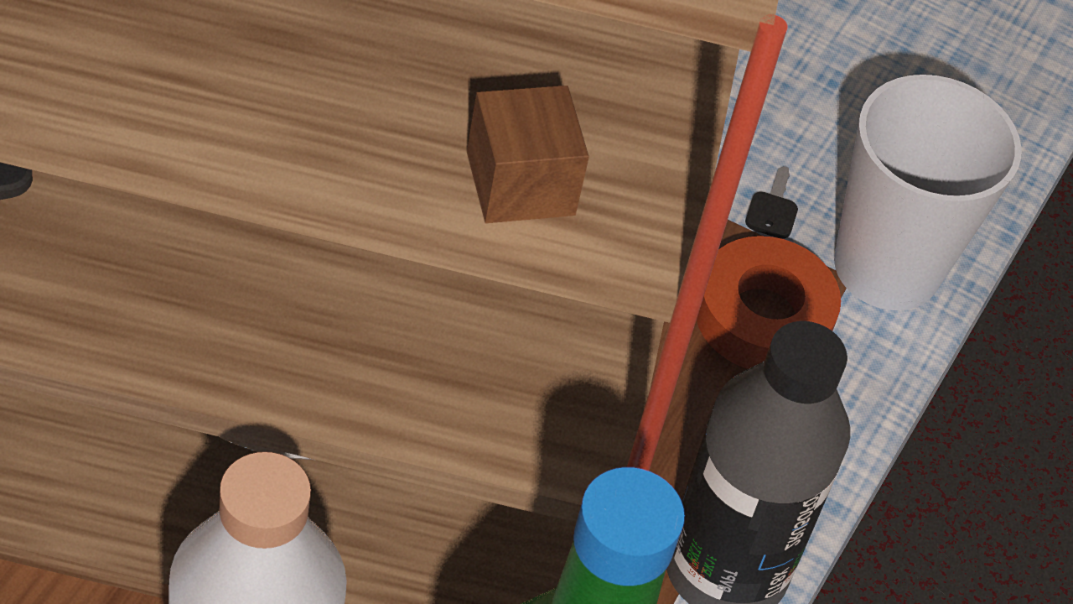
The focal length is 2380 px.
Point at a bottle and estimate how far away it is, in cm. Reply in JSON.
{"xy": [764, 471], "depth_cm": 93.4}
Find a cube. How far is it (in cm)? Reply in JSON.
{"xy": [526, 153], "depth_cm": 76.1}
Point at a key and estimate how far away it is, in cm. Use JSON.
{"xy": [773, 209], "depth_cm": 116.1}
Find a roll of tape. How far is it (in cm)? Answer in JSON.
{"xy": [768, 273], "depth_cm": 112.4}
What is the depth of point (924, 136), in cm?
112.2
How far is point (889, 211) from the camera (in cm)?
107.5
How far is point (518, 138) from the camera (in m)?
0.765
